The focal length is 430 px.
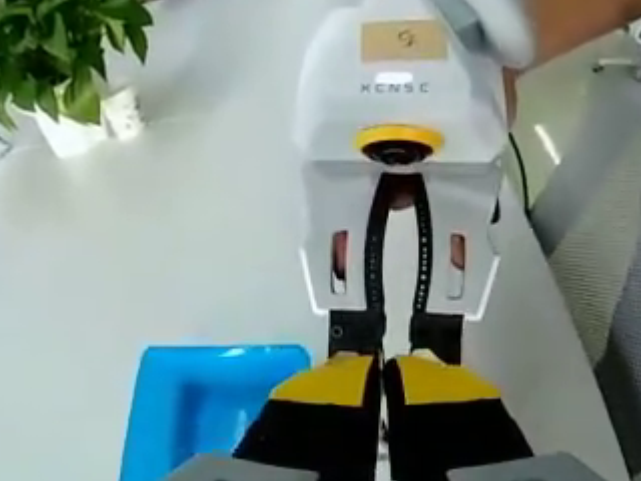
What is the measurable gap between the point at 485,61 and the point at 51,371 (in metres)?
0.425

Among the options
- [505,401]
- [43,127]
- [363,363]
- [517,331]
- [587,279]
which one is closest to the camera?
[363,363]

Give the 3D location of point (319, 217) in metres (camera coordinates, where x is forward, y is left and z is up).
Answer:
(0.180, 0.000, 0.010)

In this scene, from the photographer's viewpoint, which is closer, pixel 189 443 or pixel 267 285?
pixel 189 443

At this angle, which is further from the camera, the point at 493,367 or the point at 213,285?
the point at 213,285

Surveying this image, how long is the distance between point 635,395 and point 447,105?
29.6 centimetres

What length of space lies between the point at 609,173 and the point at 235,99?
54.5 centimetres

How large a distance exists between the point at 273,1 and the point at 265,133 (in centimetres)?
77.7

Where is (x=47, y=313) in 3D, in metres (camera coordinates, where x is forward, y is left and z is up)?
(0.385, 0.296, -0.091)

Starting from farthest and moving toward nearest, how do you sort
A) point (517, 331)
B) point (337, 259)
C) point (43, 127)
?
point (43, 127) > point (517, 331) > point (337, 259)

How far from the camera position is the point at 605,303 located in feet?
0.995

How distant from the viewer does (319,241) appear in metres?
0.180

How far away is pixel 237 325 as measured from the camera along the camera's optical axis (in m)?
0.349

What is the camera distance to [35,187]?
57.0 cm

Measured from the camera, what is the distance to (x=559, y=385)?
0.256 meters

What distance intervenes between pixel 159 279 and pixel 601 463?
40.3 centimetres

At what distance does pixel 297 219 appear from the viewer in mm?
425

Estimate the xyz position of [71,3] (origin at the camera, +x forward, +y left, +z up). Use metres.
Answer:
(0.421, 0.343, 0.285)

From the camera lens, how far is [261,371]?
0.281 metres

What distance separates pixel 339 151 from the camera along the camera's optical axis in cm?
13.6

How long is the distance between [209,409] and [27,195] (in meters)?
0.498

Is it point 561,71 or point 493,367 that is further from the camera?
point 561,71

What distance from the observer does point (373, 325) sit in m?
0.172
